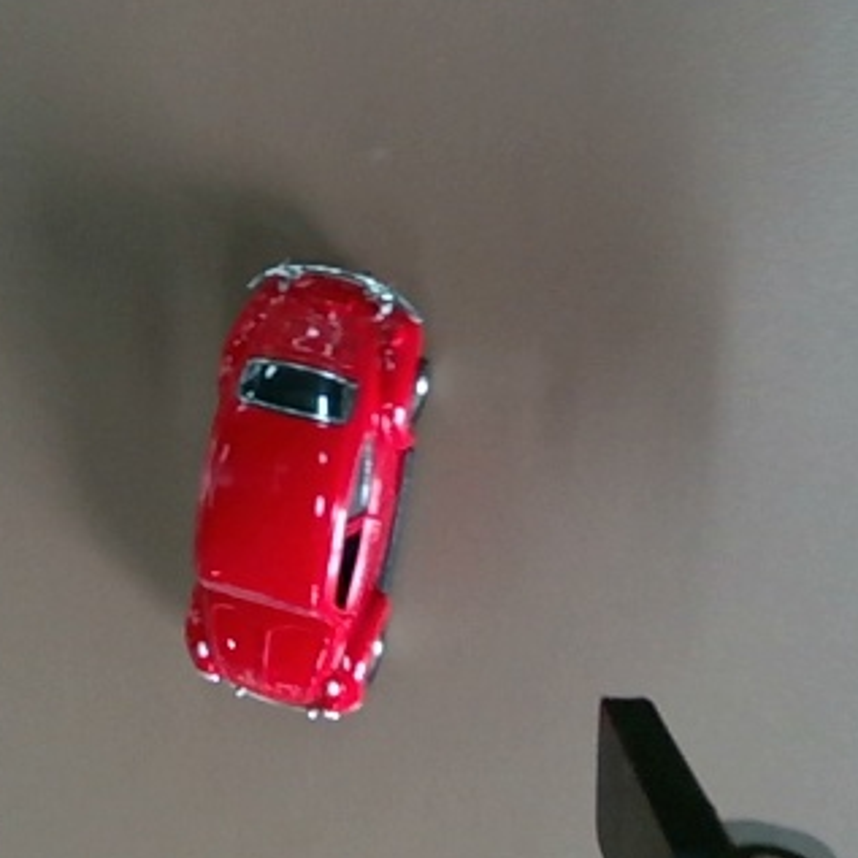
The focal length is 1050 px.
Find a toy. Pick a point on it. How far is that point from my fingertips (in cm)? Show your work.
Where the fingertips would meet: at (291, 719), depth ≈ 16.4 cm
Toy: at (309, 491), depth ≈ 21.3 cm
Ahead = object depth - fingertip depth = 21.3 - 16.4 = 4.9 cm
Right of the fingertips ≈ 0.1 cm
Down from the fingertips ≈ -2.8 cm
Distance = √(ahead² + right² + down²) = √(4.9² + 0.1² + (-2.8)²) = 5.6 cm
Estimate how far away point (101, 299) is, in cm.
25.7
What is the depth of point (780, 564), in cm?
22.3
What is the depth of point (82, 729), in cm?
28.8
